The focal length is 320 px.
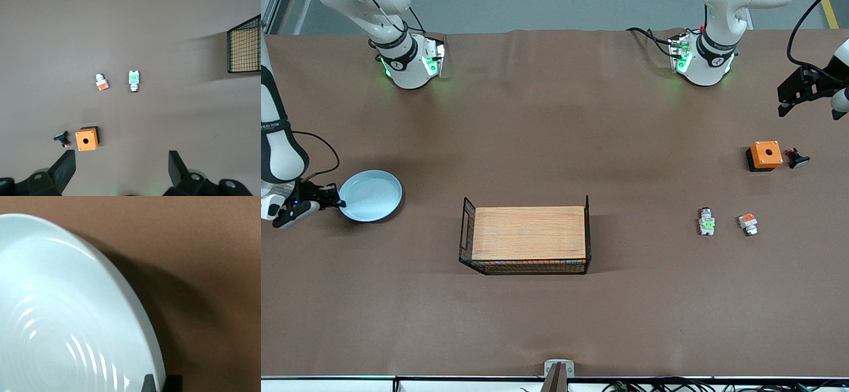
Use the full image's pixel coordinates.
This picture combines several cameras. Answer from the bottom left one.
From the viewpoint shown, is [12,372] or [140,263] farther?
[12,372]

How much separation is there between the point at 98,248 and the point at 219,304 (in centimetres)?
8.7

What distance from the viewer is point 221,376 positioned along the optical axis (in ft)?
0.609

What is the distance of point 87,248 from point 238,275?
0.086 m

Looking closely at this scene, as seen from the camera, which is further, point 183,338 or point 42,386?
point 42,386

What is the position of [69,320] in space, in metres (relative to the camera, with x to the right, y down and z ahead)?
(-0.036, 0.016, 0.204)

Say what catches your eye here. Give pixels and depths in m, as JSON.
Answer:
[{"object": "plate", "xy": [43, 341], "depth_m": 0.219}]

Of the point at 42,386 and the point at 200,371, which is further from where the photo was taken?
the point at 42,386

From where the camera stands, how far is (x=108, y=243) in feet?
0.681

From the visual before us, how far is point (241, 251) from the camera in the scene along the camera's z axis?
172mm

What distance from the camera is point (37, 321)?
0.218 m

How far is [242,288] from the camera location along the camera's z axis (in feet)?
0.573

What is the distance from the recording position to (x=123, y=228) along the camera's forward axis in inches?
7.94

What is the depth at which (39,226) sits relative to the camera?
0.647ft

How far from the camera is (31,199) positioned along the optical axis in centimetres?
22.9

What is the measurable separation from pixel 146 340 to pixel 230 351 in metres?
0.057

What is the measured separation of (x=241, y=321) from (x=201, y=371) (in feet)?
0.131

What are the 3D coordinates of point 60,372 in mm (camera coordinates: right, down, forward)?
(-44, 51, 216)
